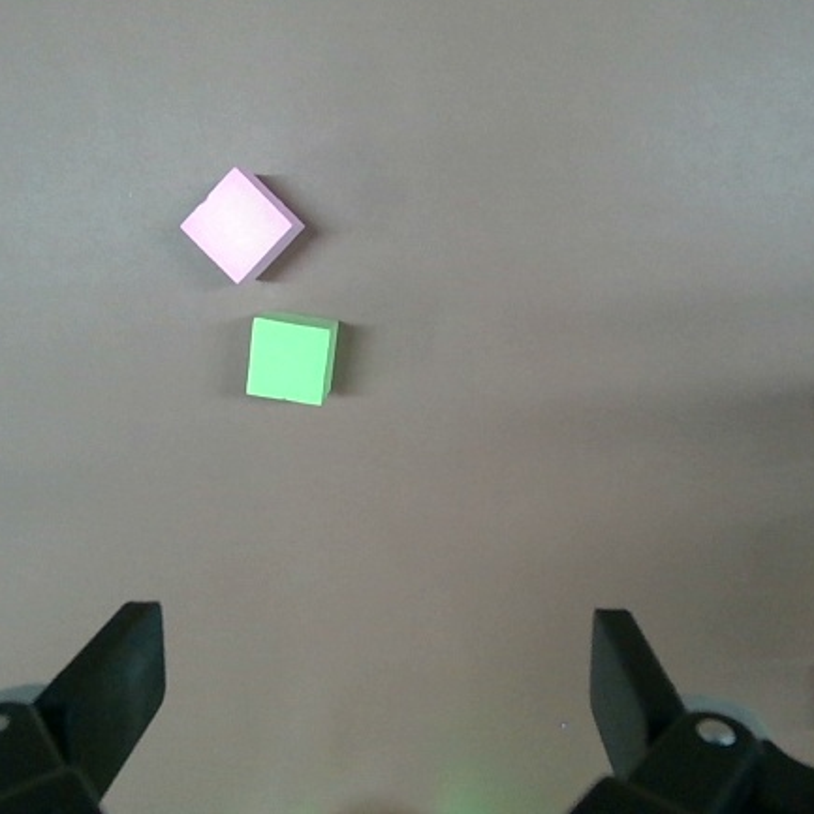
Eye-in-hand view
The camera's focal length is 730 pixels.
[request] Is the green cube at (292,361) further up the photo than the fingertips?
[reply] Yes.
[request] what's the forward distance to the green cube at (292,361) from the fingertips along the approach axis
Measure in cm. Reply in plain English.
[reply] 39.6 centimeters or so.
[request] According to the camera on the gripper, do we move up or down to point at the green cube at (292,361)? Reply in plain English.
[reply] Up in the wrist-cam view.
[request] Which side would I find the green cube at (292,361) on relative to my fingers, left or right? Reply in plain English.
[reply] Going by the photo, left.
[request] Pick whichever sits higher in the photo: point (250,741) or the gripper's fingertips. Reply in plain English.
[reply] In the photo, the gripper's fingertips appear higher than point (250,741).
